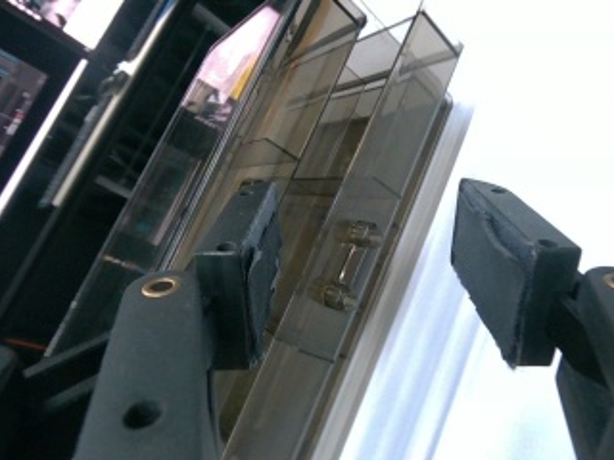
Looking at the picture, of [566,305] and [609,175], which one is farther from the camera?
[609,175]

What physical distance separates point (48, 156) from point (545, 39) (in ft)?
5.150

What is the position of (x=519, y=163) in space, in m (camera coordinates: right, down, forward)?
(0.095, -0.030, 0.178)

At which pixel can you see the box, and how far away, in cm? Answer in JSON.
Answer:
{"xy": [317, 173], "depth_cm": 18.6}

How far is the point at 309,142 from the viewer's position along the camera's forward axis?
18.2cm

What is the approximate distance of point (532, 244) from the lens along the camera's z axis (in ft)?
0.238

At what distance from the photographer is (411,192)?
22.0 centimetres

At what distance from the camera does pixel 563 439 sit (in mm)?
121

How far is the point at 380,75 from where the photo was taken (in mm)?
198

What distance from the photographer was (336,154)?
19.0 cm

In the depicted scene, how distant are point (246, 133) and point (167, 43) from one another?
4.315 ft

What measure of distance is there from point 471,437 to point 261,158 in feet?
0.431

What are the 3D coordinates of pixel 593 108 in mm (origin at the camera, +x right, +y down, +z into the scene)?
(118, -50, 161)

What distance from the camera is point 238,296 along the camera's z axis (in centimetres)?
8.1

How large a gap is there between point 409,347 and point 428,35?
0.457ft

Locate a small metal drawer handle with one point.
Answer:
(346, 275)

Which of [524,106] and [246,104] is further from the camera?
[524,106]

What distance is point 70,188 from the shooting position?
3.941 feet

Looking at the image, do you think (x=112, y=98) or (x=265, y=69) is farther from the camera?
(x=112, y=98)
